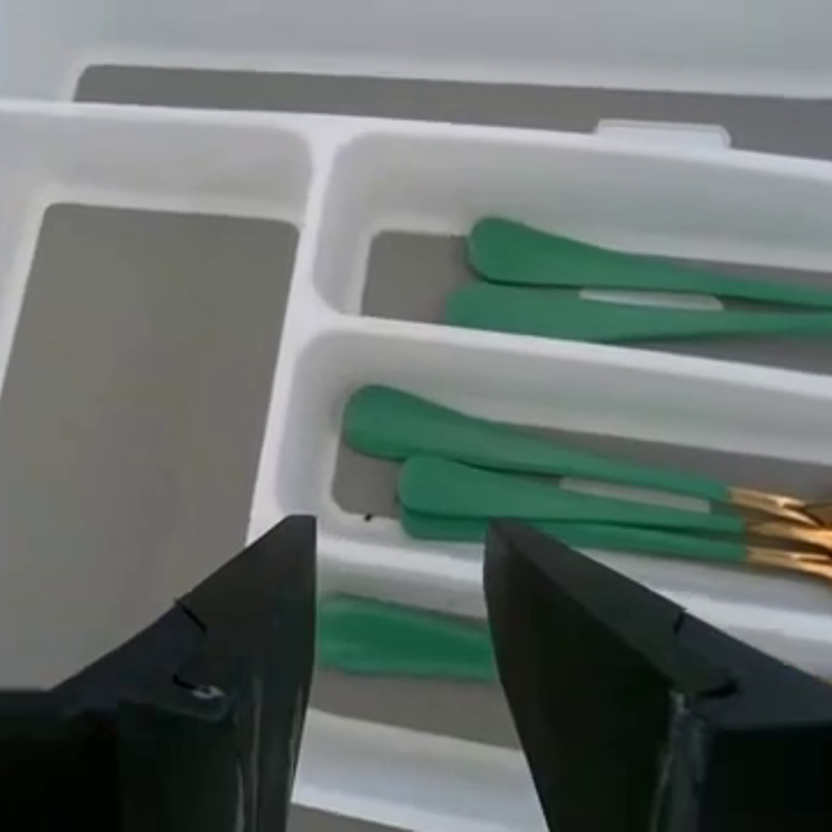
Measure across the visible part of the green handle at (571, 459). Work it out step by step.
True span ≈ 11.1 cm
Edges: (345, 414), (728, 491)
Span in the image = √((728 − 345)² + (491 − 414)²) = 391 px
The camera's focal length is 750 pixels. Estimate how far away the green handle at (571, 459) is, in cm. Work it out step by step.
Distance = focal length × true span ÷ span in the image = 750 × 11.1 ÷ 391 = 21.3 cm
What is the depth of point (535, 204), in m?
0.23
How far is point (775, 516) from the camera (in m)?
0.20
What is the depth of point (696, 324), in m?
0.22
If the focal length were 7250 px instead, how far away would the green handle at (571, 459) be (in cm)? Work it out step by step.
Distance = focal length × true span ÷ span in the image = 7250 × 11.1 ÷ 391 = 205.8 cm
